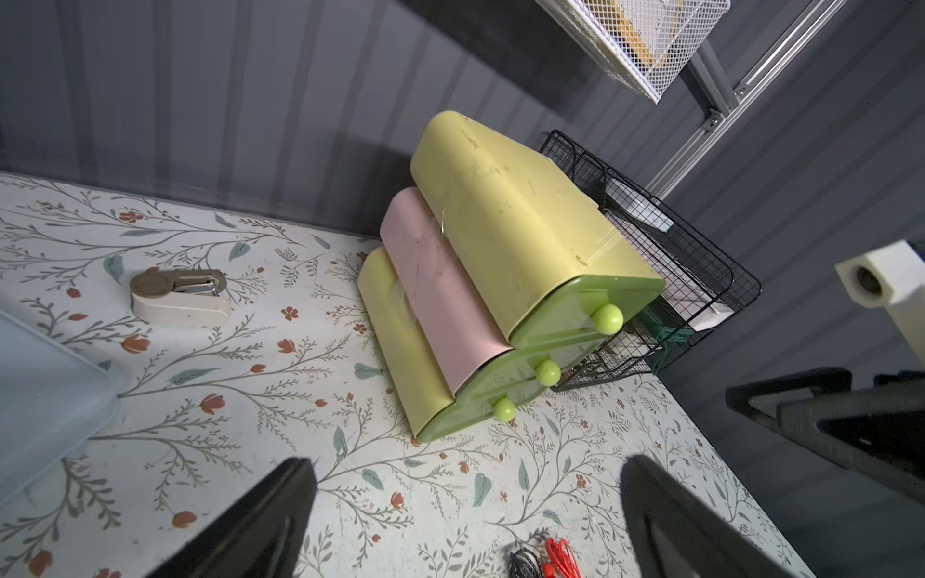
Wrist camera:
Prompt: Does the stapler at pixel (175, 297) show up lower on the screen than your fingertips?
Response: No

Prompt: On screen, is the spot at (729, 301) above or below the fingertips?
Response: Above

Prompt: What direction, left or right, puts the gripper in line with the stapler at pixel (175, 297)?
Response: Left

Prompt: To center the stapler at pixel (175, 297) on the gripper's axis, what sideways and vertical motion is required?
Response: Left by 23.8 centimeters and down by 4.0 centimeters

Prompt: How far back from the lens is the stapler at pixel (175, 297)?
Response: Approximately 26.8 centimeters

